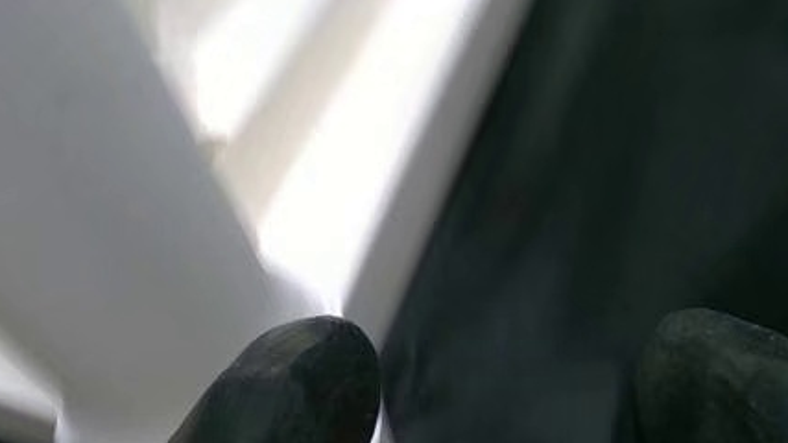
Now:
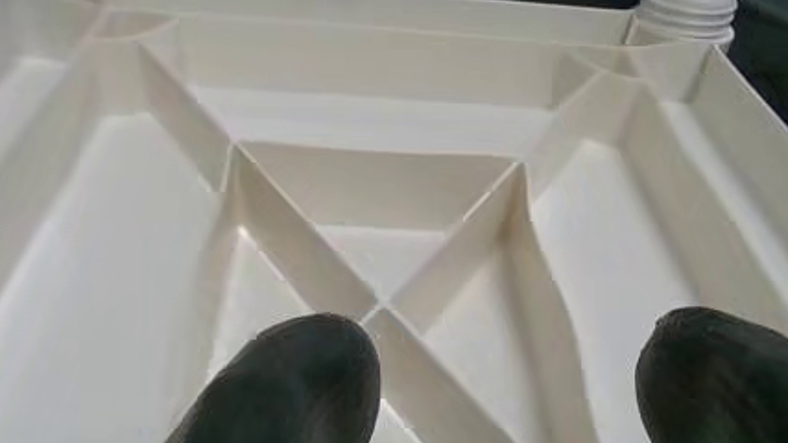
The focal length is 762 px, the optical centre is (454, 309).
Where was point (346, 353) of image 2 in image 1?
on the gripper
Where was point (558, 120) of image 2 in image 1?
out of view
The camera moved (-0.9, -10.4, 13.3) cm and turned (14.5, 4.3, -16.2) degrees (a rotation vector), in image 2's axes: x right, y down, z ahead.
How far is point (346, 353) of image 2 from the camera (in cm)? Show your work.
In image 1: it moves with the camera, so can't triangulate
Estimated depth: about 9.1 cm
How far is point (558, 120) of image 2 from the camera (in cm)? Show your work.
In image 1: out of view, so can't triangulate
Estimated depth: about 29.4 cm
